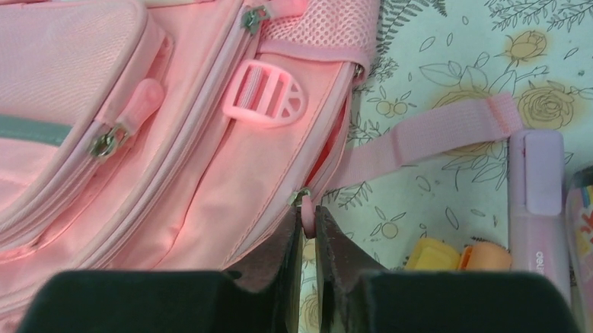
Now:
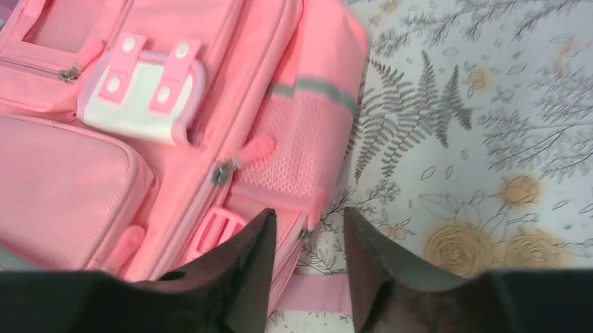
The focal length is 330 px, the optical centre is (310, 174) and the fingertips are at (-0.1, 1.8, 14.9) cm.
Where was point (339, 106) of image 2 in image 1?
out of view
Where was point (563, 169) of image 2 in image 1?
[573, 17]
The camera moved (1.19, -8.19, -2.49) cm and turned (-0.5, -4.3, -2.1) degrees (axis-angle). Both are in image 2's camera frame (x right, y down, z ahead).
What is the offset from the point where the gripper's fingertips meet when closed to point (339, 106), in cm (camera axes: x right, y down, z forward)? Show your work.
Same point in image 1: out of view, so can't triangulate
Depth ≈ 22.3 cm
Right of the camera = (x − centre x) × depth ÷ focal length = (339 − 310) × 22.3 ÷ 330 = 2.0 cm
Down from the camera = (y − centre y) × depth ÷ focal length = (106 − 174) × 22.3 ÷ 330 = -4.6 cm
From the fingertips = (right, down, depth) − fingertips = (2.0, -4.6, 22.3) − (-0.1, 1.8, 14.9) = (2.1, -6.4, 7.4) cm
Between the fingers? no
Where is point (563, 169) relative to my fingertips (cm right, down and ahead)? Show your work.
Same point in image 1: (573, 17)
Lens distortion: small
With the camera's turn undone = (573, 17) rotated by (0.5, 4.3, 2.1) degrees = (624, 14)
Parallax in y = 14 − 169 = -155 px
Pixels from centre = 14 − 174 = -160 px
Depth = (focal length × move down − pixels from centre × move ahead) ÷ parallax = (330 × (-8.19) − (-160) × (-2.49)) ÷ (-155) = (-2702.7 − 398.4) ÷ (-155) = -3101.1 ÷ (-155) = 20.0 cm
Right of the camera ≈ 15.5 cm
Down from the camera ≈ -0.3 cm
From the fingertips = (right, down, depth) − fingertips = (15.5, -0.3, 20.0) − (-0.1, 1.8, 14.9) = (15.6, -2.1, 5.1) cm
Between the fingers? no
